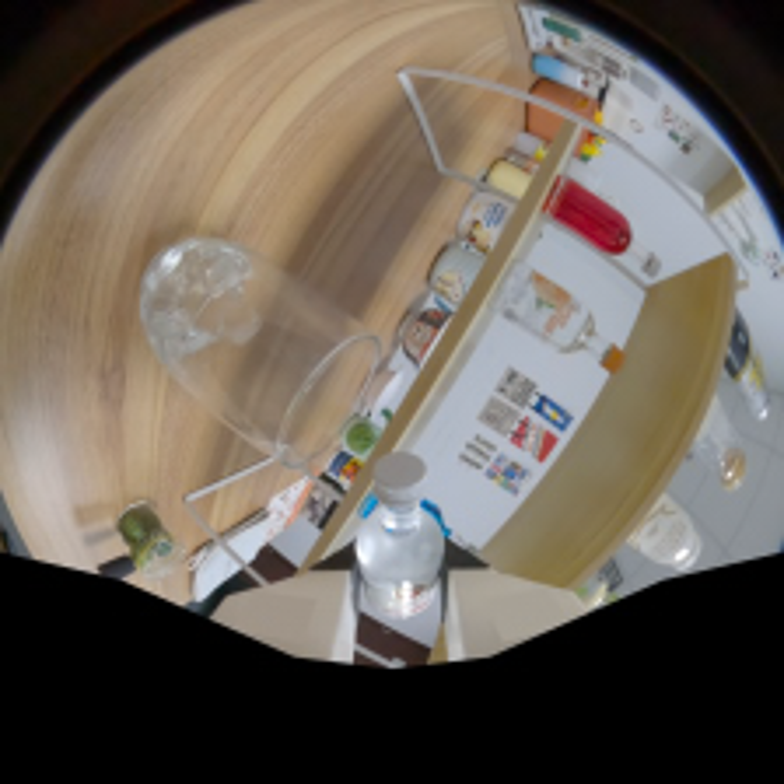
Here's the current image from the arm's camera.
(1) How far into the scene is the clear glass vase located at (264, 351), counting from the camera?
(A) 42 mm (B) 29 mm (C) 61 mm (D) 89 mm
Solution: (D)
